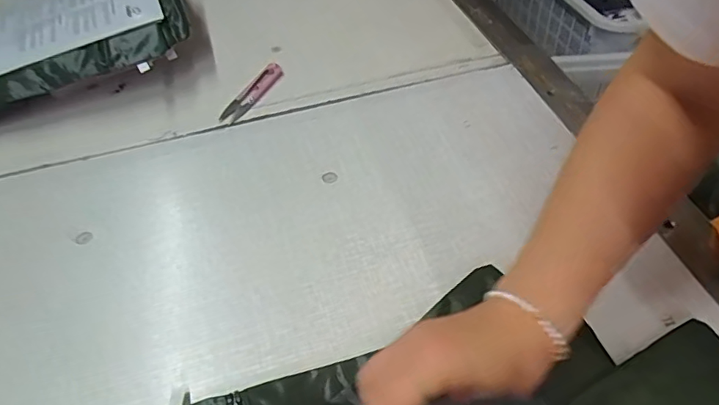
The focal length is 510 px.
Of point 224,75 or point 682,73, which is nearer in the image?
point 682,73

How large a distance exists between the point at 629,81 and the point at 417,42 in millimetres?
361

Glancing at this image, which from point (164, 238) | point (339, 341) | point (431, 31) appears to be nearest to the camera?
point (339, 341)

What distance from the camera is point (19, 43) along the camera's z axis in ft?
1.815

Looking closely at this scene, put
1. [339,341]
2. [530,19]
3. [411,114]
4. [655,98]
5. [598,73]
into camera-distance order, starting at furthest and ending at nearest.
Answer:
[530,19], [598,73], [411,114], [339,341], [655,98]

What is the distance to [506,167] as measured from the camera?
475 mm

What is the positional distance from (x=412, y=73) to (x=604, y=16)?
1.225m

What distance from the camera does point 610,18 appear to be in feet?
4.958

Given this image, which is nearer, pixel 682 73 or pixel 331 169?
pixel 682 73

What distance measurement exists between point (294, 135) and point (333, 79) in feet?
0.301

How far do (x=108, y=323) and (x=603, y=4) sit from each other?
63.30 inches

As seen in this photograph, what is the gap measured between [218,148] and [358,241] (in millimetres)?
186

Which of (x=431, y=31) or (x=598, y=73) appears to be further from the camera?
(x=598, y=73)

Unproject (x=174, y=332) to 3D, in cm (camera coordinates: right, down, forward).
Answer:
(-13.9, 9.8, 38.6)

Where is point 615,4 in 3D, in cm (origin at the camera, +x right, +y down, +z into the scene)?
(75.0, -58.2, 150.5)

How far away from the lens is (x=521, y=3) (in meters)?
1.857

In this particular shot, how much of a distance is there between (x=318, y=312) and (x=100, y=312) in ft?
0.559

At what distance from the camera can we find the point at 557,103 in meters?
0.530

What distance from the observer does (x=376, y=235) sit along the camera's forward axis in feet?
1.422

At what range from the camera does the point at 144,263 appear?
42.9 centimetres

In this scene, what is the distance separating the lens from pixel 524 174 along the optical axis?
0.466 m

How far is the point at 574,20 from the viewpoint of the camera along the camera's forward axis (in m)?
1.611

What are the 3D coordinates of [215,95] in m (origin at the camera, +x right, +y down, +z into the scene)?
(-0.176, -0.130, 0.626)
